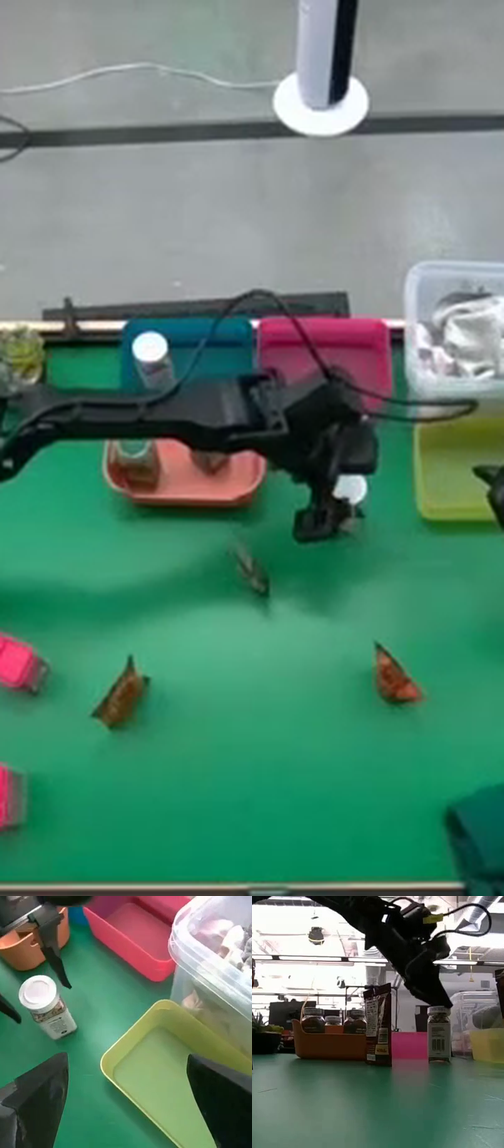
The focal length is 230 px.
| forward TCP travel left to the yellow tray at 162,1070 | 184 millimetres |
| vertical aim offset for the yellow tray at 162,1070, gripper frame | down: 120 millimetres |
